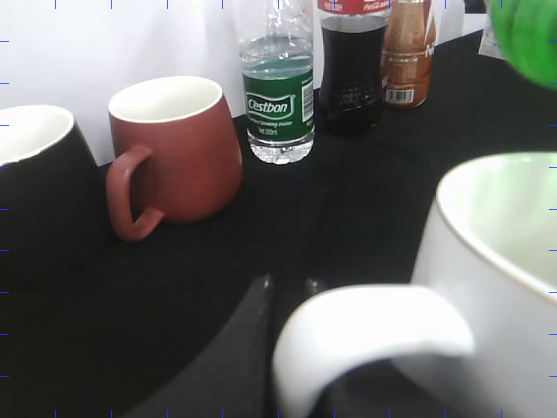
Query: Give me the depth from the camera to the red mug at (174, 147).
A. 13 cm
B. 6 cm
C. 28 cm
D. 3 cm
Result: C
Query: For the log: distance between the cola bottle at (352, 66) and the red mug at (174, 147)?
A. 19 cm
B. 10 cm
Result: A
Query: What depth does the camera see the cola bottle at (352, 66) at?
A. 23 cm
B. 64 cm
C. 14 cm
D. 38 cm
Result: D
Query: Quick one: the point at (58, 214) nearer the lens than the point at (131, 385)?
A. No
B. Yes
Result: A
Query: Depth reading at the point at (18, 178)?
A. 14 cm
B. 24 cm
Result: B
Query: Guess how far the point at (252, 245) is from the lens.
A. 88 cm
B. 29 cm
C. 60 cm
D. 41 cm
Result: B
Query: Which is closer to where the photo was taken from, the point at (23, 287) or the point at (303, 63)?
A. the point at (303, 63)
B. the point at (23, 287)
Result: B
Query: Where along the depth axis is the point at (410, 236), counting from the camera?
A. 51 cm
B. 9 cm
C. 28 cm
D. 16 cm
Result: C
